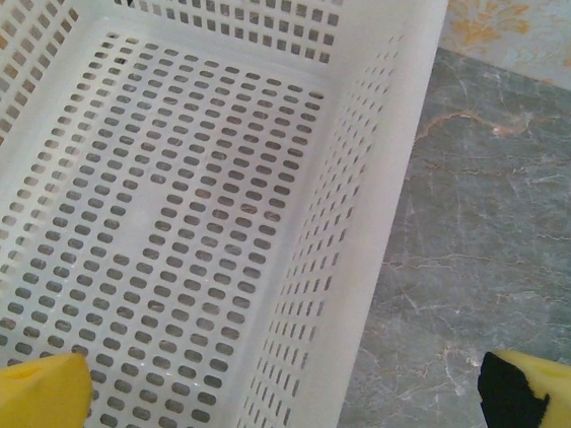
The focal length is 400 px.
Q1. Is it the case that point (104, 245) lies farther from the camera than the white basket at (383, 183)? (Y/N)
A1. Y.

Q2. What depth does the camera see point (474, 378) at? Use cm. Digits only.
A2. 23.4

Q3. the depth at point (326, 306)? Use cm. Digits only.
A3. 14.9

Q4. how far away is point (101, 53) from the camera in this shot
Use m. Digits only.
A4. 0.290

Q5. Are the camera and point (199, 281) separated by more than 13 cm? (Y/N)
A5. Y.

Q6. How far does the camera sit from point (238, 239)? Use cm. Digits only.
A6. 25.7

